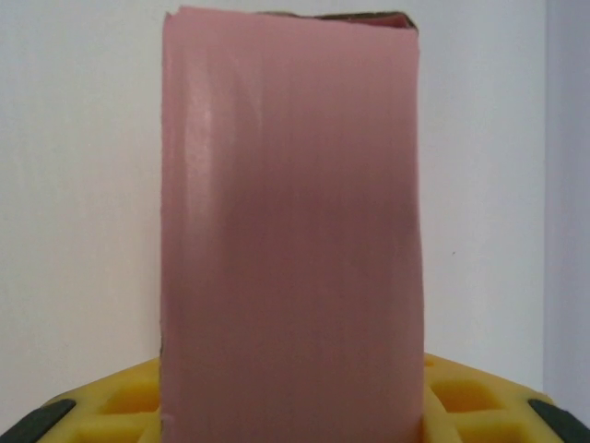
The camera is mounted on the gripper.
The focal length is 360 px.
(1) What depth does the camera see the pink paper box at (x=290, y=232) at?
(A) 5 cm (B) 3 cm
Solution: (A)
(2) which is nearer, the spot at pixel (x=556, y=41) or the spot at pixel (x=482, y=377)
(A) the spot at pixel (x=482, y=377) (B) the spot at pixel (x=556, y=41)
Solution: (A)
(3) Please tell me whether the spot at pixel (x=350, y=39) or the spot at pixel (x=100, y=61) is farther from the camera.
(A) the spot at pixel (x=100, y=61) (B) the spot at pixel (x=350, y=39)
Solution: (A)
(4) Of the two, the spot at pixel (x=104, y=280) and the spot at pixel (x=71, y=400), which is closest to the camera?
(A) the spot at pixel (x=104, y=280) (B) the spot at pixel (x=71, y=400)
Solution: (B)
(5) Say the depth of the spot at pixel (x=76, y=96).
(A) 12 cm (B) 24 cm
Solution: (A)
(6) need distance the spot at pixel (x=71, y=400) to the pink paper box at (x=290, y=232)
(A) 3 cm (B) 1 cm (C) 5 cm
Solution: (C)
